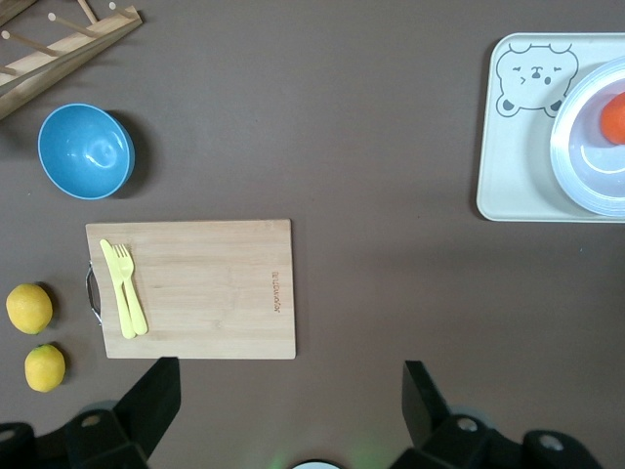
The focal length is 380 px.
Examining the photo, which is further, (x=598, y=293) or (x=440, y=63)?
(x=598, y=293)

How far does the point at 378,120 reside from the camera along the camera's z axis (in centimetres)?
56.4

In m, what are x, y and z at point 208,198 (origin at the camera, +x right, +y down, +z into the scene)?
(-0.169, -0.063, 0.598)

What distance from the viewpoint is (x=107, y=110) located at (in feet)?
1.885

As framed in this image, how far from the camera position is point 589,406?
64.9 cm

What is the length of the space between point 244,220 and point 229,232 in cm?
3.1

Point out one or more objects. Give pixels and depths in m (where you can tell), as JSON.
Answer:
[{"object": "plate", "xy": [586, 157], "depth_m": 0.562}, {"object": "orange", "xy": [615, 116]}]

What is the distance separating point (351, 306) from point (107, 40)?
1.770ft

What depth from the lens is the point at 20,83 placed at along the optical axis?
531mm

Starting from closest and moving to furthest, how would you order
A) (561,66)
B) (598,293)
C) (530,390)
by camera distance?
1. (561,66)
2. (598,293)
3. (530,390)

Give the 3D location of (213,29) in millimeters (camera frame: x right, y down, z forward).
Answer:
(-148, -303, 544)

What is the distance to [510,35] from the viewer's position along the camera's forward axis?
53.1cm

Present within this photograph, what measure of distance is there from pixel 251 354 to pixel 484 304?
1.303 feet

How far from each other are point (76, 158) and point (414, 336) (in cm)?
60.7

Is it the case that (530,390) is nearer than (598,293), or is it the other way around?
(598,293)

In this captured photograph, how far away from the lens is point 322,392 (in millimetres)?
665

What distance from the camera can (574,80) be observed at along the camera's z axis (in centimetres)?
54.3

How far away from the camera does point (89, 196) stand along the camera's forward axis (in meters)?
0.562
